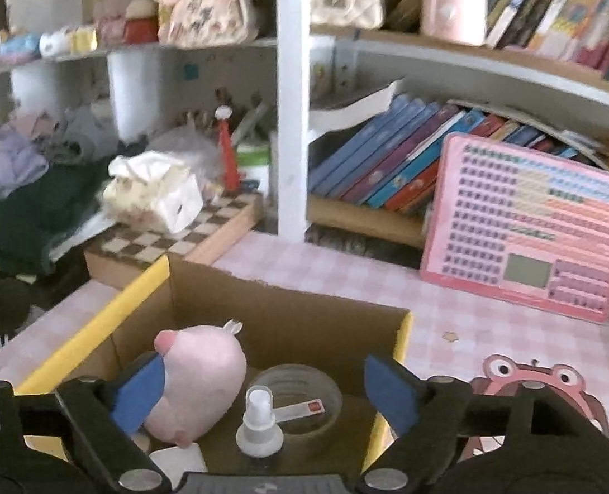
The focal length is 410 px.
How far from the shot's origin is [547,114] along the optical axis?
2.120 feet

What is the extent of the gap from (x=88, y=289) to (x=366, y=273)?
1.296ft

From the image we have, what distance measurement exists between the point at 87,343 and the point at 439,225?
46.8 cm

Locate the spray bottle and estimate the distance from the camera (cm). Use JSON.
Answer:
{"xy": [258, 424], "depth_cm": 25.5}

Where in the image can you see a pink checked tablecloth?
(320, 288)

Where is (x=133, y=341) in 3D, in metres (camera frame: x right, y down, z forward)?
(-0.156, 0.087, 0.356)

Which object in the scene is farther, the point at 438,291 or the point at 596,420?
the point at 438,291

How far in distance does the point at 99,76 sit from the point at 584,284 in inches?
48.62

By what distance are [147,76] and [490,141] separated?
0.71 meters

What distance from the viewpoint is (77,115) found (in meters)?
0.67

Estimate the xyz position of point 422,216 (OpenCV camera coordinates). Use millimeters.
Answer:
(192, -50, 665)

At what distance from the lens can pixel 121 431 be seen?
0.07m

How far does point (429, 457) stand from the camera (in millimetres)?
62

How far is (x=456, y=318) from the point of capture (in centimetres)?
51.7

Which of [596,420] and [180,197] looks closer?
[596,420]

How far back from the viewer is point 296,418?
1.092 ft

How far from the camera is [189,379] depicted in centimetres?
29.7

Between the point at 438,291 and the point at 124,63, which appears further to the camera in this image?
the point at 124,63

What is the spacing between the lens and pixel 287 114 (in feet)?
1.92
